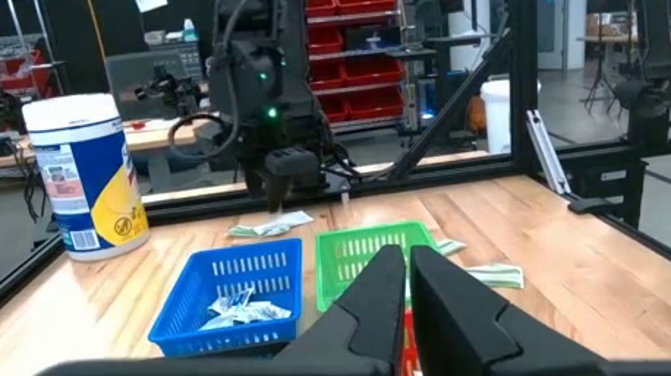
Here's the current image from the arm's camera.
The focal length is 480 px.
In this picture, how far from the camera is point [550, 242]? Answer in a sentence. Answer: The range from the camera to point [550, 242] is 20.7 inches.
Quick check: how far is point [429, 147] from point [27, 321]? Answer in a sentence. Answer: From point [429, 147] to point [27, 321] it is 22.8 inches.
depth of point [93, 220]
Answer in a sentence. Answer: Along the camera's viewing axis, point [93, 220] is 23.8 inches out.
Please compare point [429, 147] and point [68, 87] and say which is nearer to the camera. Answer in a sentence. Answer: For point [429, 147] versus point [68, 87], closer to the camera is point [429, 147].
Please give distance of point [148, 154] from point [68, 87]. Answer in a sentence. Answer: The distance from point [148, 154] to point [68, 87] is 79.1 inches.
